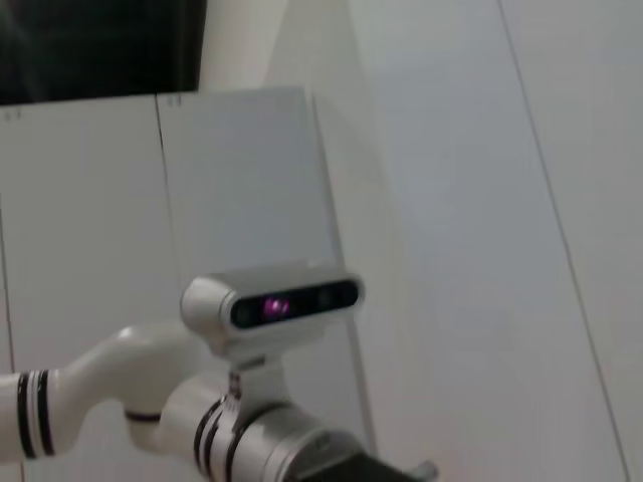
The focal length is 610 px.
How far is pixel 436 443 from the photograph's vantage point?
873 millimetres

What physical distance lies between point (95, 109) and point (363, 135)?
1.894ft

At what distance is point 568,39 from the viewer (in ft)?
1.76

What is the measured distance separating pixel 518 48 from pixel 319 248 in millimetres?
670

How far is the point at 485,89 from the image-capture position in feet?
2.17

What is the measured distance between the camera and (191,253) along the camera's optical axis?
117.3 centimetres

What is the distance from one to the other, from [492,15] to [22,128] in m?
0.96

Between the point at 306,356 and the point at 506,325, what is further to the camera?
the point at 306,356

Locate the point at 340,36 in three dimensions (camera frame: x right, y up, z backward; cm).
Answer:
(2.0, 36.1, -107.0)

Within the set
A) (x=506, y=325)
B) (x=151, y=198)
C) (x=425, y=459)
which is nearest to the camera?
(x=506, y=325)

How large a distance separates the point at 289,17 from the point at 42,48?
2002mm

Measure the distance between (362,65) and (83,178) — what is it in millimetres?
588

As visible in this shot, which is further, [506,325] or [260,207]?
[260,207]

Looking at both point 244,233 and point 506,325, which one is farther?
point 244,233

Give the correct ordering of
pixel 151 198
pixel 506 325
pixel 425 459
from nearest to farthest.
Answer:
pixel 506 325
pixel 425 459
pixel 151 198

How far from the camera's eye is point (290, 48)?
54.02 inches

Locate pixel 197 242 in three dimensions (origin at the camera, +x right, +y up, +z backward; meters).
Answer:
(-0.254, 0.000, -1.181)

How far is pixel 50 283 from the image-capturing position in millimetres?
1115

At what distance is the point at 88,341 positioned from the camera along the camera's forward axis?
1.10 meters

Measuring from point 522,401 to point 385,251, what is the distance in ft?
1.21

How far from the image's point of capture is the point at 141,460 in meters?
1.06

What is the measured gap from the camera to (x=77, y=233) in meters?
1.15

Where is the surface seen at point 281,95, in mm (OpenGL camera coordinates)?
(-99, 313, -1296)
